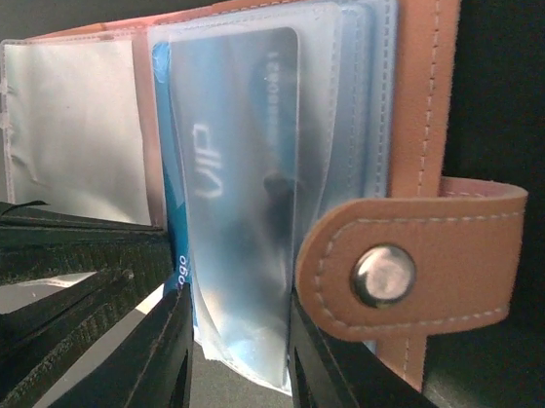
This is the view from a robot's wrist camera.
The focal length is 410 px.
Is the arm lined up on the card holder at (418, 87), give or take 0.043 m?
no
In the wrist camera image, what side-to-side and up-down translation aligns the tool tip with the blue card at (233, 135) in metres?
0.002 left and 0.038 up
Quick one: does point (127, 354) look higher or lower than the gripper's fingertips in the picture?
lower
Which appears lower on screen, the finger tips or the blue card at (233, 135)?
the finger tips
